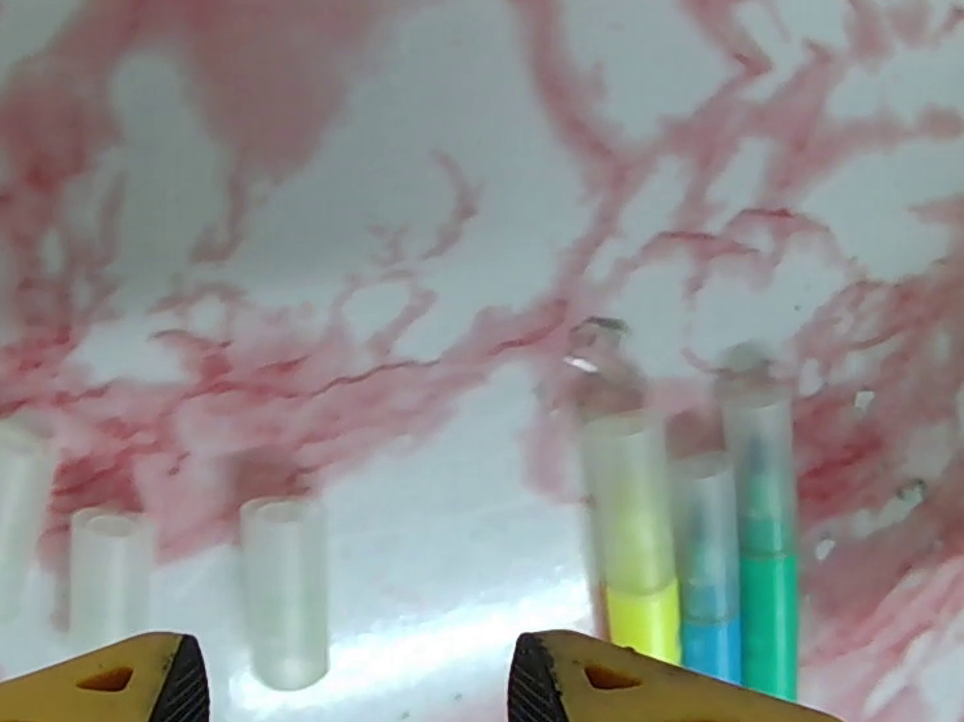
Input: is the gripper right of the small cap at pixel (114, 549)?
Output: yes
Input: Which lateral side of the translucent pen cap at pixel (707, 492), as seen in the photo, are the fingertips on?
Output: left
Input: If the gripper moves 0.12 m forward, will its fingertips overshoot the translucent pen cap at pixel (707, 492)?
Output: yes
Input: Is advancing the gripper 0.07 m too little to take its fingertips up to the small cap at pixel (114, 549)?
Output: no
